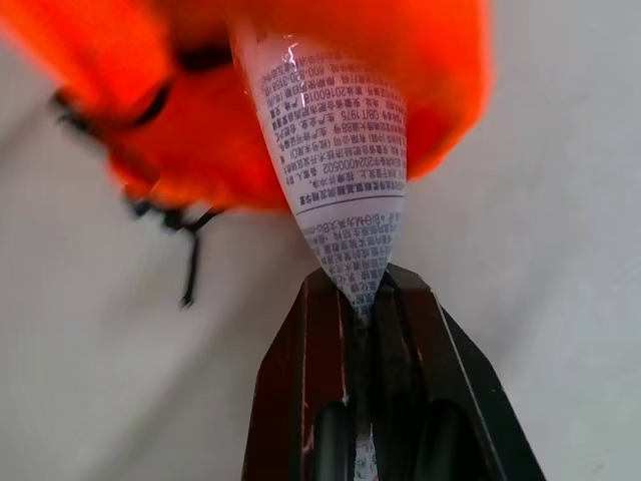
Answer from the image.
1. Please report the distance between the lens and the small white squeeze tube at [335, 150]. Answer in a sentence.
Its depth is about 7.4 centimetres.
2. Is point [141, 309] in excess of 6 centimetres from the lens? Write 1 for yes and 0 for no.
1
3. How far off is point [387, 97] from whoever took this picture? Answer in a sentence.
Point [387, 97] sits about 7.8 centimetres away.
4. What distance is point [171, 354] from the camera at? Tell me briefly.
Close to 11.4 centimetres.
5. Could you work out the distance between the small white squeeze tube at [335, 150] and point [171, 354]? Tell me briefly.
Around 7.8 centimetres.
